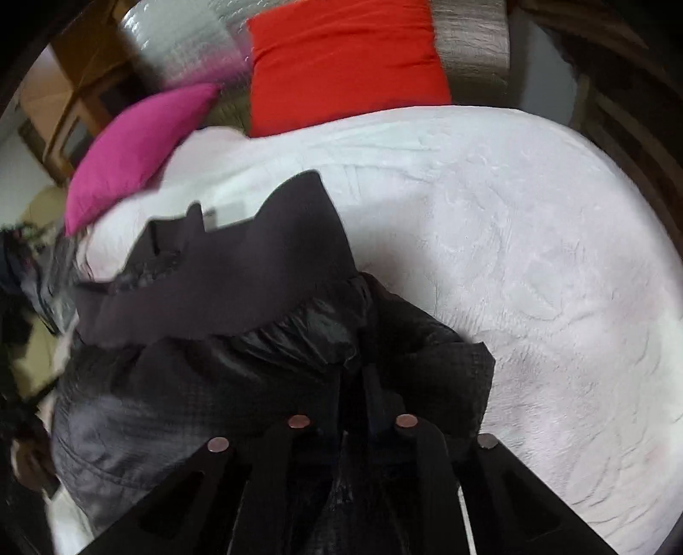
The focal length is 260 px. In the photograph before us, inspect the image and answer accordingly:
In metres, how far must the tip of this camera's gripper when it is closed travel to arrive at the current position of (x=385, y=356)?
0.021

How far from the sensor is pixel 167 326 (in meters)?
0.168

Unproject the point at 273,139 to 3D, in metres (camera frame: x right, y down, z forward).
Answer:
(-0.116, -0.252, 0.355)

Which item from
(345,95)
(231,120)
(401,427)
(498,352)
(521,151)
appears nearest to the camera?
(401,427)

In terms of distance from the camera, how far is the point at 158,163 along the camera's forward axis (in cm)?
30.4

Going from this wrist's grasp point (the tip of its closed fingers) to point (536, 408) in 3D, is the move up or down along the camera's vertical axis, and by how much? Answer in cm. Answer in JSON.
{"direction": "down", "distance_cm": 2.6}

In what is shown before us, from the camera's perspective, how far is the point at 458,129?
0.841ft

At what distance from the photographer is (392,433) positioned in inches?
2.80

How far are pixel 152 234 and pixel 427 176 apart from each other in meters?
0.318

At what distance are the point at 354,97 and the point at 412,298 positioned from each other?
36.1 centimetres

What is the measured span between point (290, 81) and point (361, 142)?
0.234 meters

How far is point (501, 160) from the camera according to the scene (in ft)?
0.697

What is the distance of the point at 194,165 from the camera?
32.6 centimetres

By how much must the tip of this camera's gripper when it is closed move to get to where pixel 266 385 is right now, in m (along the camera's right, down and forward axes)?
(-0.042, 0.008, -0.003)

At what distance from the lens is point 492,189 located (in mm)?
195

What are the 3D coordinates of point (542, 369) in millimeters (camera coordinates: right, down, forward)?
(116, 42, 120)

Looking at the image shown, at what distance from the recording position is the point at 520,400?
4.60 inches

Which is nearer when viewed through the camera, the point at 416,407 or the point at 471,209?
the point at 416,407

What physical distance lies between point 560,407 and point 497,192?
180 millimetres

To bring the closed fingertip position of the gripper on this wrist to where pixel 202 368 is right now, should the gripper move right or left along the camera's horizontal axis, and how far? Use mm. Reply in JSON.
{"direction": "left", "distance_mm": 85}

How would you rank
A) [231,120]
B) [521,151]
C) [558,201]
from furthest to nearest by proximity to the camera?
1. [231,120]
2. [521,151]
3. [558,201]

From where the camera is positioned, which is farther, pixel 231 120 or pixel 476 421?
pixel 231 120

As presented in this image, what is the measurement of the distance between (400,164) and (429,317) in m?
0.178

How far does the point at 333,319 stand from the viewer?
0.421 ft

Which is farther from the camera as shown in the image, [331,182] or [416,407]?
[331,182]

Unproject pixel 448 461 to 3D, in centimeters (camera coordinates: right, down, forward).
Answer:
(2.8, 4.4, 5.7)

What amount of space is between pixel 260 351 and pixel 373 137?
0.282 meters
